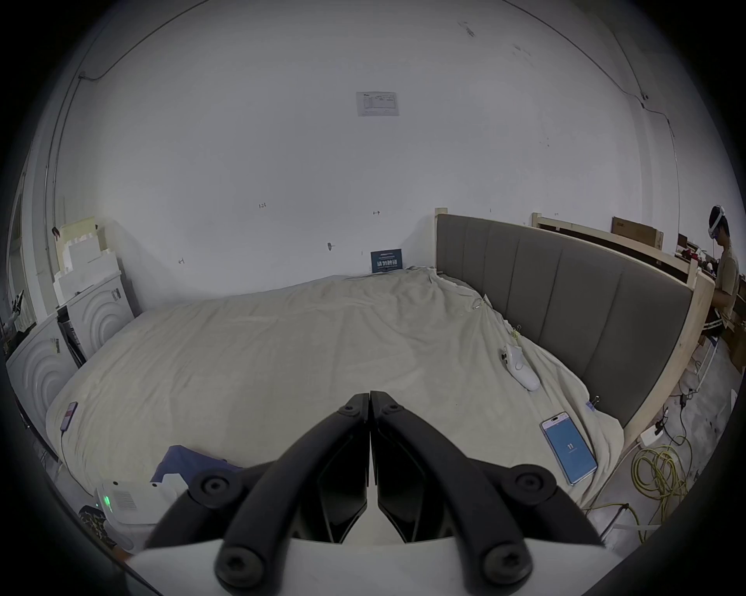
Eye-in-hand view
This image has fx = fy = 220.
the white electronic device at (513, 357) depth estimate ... 0.42 m
